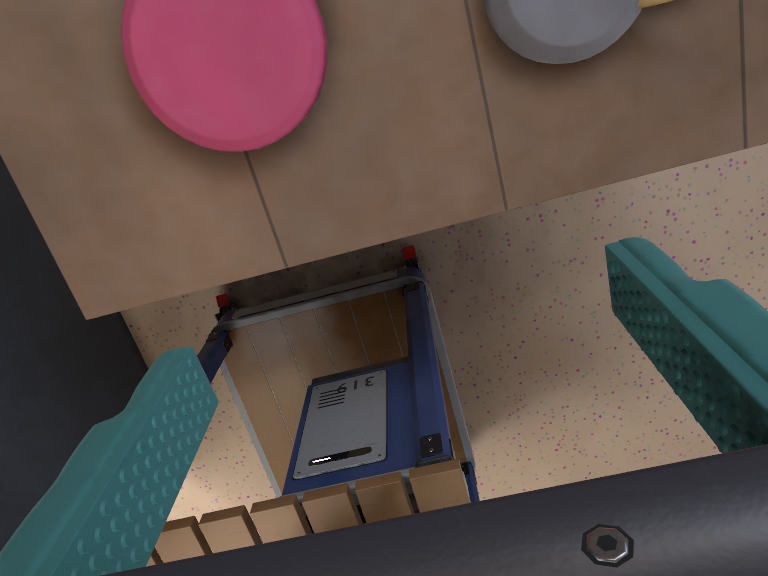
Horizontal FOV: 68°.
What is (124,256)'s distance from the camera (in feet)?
2.080

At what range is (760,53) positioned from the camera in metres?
0.552

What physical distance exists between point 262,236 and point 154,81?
18.4 cm

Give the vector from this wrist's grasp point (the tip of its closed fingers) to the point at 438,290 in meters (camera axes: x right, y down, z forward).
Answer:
(0.141, -0.004, 1.360)

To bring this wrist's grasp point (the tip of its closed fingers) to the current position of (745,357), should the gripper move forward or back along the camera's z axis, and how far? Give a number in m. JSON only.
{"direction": "back", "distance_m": 0.062}

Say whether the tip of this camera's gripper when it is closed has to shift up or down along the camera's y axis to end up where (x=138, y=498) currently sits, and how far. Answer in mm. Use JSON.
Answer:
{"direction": "down", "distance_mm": 32}

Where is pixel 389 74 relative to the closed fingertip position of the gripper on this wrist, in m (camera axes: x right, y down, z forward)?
(0.002, -0.222, 0.408)

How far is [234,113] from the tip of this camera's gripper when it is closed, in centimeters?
45.2

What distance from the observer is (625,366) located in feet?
5.238

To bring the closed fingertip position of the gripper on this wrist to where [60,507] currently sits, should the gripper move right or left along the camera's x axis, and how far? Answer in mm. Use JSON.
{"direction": "left", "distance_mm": 63}

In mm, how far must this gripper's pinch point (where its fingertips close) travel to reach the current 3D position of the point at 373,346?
1250

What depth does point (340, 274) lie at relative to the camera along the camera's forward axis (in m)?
1.497

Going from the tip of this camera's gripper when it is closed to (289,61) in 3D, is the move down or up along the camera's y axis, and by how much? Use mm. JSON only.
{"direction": "up", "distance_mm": 220}

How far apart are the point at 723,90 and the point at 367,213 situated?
0.377 meters

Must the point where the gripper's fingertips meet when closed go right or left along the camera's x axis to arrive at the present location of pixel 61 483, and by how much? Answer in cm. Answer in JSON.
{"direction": "left", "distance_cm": 6.7}

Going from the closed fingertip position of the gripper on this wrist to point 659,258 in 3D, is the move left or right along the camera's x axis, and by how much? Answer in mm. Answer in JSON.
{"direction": "right", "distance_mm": 57}

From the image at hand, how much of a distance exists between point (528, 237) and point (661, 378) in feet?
1.932

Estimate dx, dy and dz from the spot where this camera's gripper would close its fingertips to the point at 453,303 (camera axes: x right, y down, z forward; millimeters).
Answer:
(183, 31, 1374)

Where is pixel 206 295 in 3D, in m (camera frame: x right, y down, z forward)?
(-0.476, 0.020, 1.521)

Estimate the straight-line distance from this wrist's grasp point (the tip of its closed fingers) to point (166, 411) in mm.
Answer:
61
